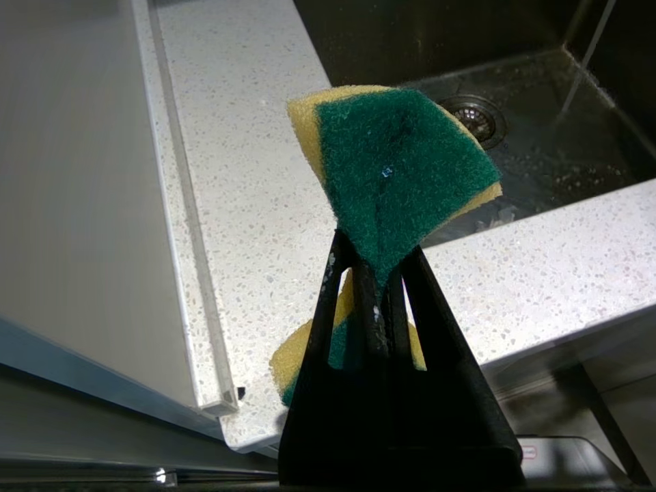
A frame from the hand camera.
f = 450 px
Q1. What distance separates the spot at pixel column 239, row 107 from the spot at pixel column 228, row 135? Measure in centimetres. Answer in JSON.
A1. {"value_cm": 3.3}

Q2. Say whether the spot at pixel column 225, row 382 sits closer to the lens than the spot at pixel column 266, row 95 does. Answer in JSON.
A2. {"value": true}

Q3. Depth estimate for the spot at pixel column 197, row 354, please. Measure in centimetres. Answer in JSON.
A3. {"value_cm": 28.1}

Q4. Does the spot at pixel column 228, row 135 appear closer to the camera than the spot at pixel column 279, row 283 in this picture? Answer in JSON.
A4. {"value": false}

Q5. Need depth of the spot at pixel column 639, row 44 from the camera. Measure in centimetres. Answer in JSON.
A5. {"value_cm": 66.7}

Q6. In this picture, how far from the camera is the spot at pixel column 239, row 107? Measure in centimetres. Answer in JSON.
A6. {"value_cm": 40.1}

Q7. need distance the spot at pixel column 225, row 382 to the spot at pixel column 266, row 95
Measure in centimetres. Answer in JSON.
A7. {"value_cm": 25.7}

Q8. Not the pixel distance, the real one: how far is the spot at pixel column 639, row 44 from the spot at pixel column 197, row 354? Measure in centimetres. Answer in JSON.
A8. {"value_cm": 77.4}

